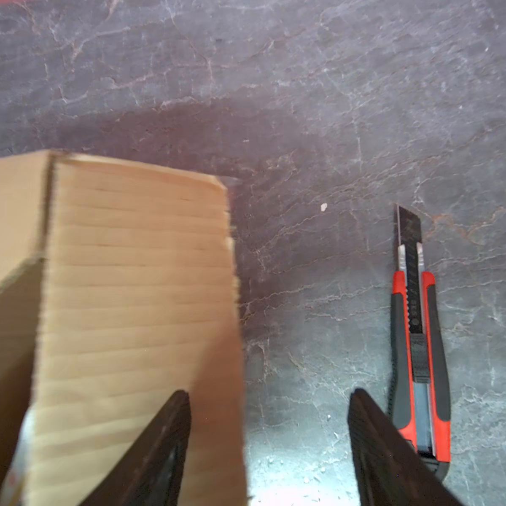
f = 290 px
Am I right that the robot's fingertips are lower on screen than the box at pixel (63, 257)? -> Yes.
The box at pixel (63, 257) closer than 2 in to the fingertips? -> no
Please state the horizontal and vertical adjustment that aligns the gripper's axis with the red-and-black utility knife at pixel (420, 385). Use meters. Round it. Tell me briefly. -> Go 0.11 m right and 0.09 m down.
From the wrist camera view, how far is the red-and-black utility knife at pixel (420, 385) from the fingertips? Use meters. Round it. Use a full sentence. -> Measured at the fingertips, my distance to the red-and-black utility knife at pixel (420, 385) is 0.16 m.
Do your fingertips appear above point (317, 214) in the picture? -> No.
